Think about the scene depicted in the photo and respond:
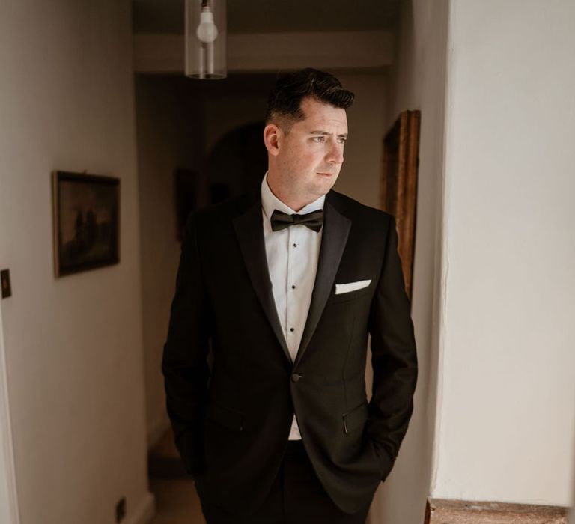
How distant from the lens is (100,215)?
2.64 metres

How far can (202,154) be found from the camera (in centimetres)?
529

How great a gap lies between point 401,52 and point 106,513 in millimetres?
2732

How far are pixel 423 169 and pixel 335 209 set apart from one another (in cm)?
49

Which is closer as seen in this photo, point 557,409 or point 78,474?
point 557,409

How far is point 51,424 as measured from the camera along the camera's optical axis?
7.31ft

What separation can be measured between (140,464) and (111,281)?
3.81 feet

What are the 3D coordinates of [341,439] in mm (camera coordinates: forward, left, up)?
(1524, -149, -492)

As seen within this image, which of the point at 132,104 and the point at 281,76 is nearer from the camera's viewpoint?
the point at 281,76

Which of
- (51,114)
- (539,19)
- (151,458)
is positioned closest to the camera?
(539,19)

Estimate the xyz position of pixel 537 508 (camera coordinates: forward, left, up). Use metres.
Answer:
(1.50, -0.68, -0.68)

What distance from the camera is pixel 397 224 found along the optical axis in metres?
2.20

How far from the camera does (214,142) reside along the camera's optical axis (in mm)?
5340

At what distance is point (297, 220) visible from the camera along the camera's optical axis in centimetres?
145

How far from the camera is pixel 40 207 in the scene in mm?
2133

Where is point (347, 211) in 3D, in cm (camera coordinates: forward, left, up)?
(154, -17, 14)

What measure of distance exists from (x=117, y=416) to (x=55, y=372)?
727 mm

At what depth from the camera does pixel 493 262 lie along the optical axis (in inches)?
56.1

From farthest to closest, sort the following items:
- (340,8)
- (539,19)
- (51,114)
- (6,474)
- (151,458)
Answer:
(151,458)
(340,8)
(51,114)
(6,474)
(539,19)

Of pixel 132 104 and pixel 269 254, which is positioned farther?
pixel 132 104

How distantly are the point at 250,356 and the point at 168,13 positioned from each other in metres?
2.15

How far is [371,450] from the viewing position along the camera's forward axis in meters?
1.55

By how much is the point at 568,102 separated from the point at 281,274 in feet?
2.76
